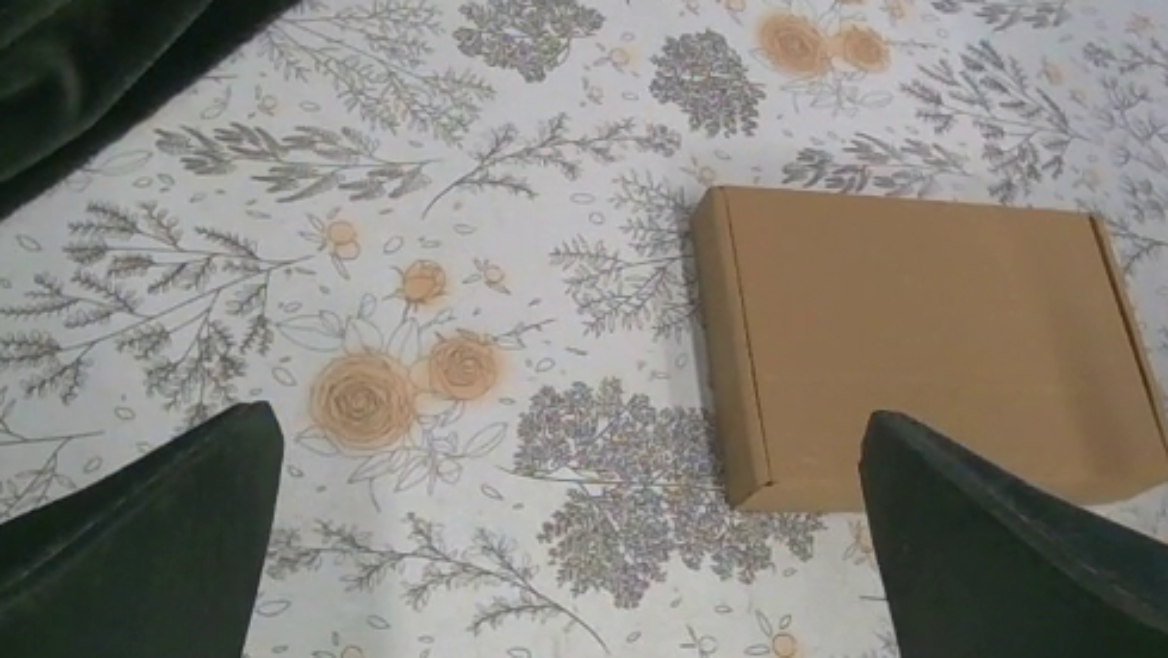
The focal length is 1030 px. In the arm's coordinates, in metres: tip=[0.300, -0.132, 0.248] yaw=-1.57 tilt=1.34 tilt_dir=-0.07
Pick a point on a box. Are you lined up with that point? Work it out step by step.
Box: at (940, 313)
Where the gripper would land, going straight down: (403, 648)
Gap right in the image: about 0.214 m
Gap up in the image: about 0.140 m
Image right, in the arm's axes = (cos(yaw), sin(yaw)) = (cos(-1.57), sin(-1.57)) = (0.001, -1.000)
Image up, in the arm's axes = (-sin(yaw), cos(yaw)) = (1.000, 0.001)
Move = gap right * image right + gap up * image up = 0.214 * (0.001, -1.000) + 0.140 * (1.000, 0.001) = (0.140, -0.214) m
Goal = tip + move = (0.300, -0.132) + (0.140, -0.214) = (0.440, -0.346) m
Length of the move = sqrt(0.140^2 + (-0.214)^2) = 0.256 m
Lined up (within 0.02 m)? 0.256 >= 0.02, so no
